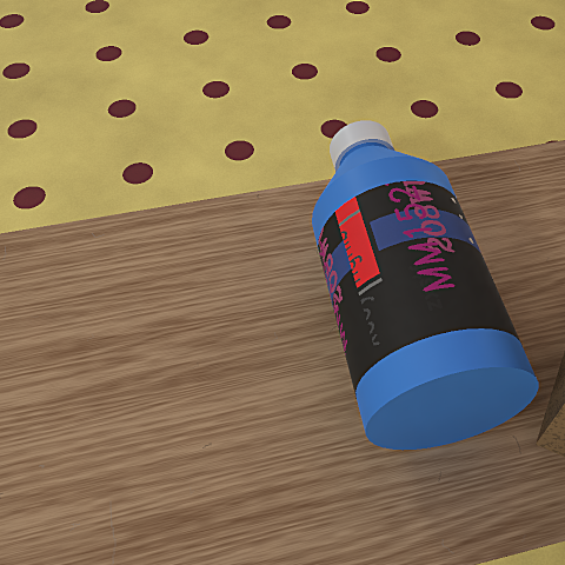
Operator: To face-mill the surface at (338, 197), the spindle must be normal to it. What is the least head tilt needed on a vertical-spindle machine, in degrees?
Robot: 45
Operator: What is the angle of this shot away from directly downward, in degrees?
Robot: 36
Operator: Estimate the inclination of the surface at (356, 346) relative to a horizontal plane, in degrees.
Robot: 69
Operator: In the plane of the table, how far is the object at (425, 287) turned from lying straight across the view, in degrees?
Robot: 81
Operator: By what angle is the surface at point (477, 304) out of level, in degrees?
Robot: 23
